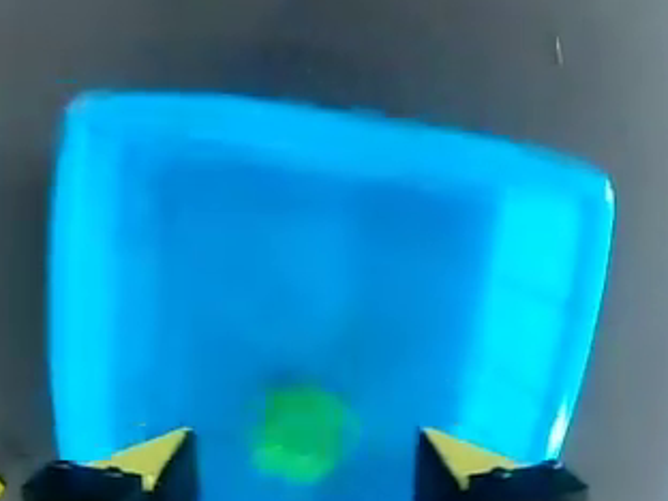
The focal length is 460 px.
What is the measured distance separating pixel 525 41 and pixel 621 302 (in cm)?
14.3

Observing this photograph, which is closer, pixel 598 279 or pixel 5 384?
pixel 598 279

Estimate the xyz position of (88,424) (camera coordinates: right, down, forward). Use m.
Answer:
(-0.085, 0.060, 0.133)

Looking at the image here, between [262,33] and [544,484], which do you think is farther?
[262,33]

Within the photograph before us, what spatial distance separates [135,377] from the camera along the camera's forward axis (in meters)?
0.181

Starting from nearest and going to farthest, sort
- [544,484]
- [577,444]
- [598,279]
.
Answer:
[544,484] < [598,279] < [577,444]

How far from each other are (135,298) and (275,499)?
4.66 inches

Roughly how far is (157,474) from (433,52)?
0.620ft

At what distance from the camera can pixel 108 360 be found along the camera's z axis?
153 mm

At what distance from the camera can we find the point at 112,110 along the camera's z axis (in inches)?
4.31

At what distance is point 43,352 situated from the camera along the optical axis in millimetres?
187

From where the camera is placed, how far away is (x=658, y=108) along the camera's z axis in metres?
0.195

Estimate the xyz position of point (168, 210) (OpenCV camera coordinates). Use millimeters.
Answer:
(-68, -17, 178)

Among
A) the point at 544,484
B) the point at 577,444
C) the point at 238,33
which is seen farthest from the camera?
the point at 577,444

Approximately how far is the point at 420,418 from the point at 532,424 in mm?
62

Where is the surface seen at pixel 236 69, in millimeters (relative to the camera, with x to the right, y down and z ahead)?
(-41, -78, 180)

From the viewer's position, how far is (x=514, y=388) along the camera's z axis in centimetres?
16.1

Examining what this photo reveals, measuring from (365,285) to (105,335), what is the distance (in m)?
0.105

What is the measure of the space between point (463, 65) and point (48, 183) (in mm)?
197

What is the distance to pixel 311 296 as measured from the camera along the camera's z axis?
187 mm

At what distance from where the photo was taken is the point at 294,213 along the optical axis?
18.2cm

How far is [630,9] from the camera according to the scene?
0.615 feet

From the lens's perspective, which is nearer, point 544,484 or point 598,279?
point 544,484
